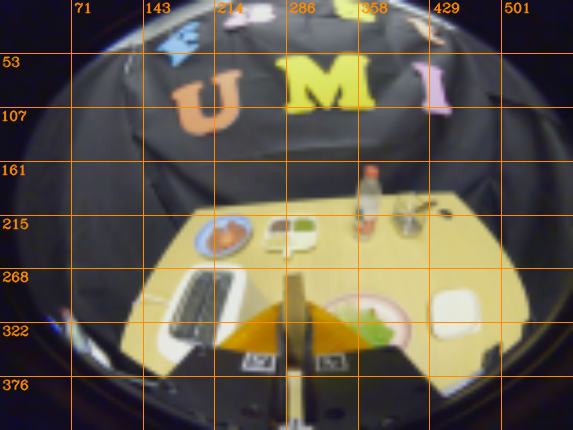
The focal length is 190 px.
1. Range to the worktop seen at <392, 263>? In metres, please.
Looks like 0.428 m.
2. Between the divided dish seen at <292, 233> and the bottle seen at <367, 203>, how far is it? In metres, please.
Straight line: 0.245 m.
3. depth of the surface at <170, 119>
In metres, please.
The surface at <170, 119> sits about 0.629 m away.
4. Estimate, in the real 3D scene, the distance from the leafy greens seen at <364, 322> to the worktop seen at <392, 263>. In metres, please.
Looks like 0.213 m.
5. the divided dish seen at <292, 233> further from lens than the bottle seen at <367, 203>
Yes
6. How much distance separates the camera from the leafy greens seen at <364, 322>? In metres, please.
Roughly 0.284 m from the viewpoint.
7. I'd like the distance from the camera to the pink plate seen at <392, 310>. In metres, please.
Its depth is about 0.300 m.
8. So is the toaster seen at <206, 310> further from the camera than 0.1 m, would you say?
Yes
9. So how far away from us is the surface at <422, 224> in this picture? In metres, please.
0.463 m or so.
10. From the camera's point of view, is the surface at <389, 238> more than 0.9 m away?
No
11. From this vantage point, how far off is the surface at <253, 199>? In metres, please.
Roughly 0.884 m from the viewpoint.
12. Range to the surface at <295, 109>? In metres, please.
Approximately 0.640 m.
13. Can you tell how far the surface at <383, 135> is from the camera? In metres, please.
Depth: 0.663 m.
